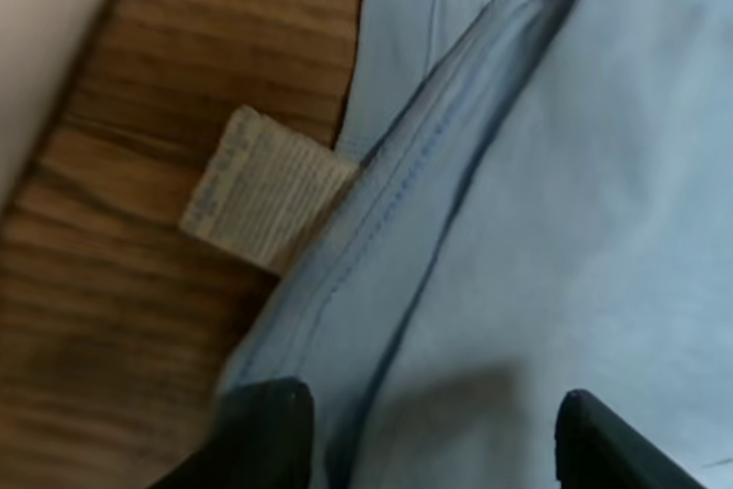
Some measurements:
> How wide is the small pale tag, for grasping purposes? In centimeters, please.
2.4 centimeters or so.
> Camera-to-small pale tag range? In centimeters, please.
Approximately 10.7 centimeters.
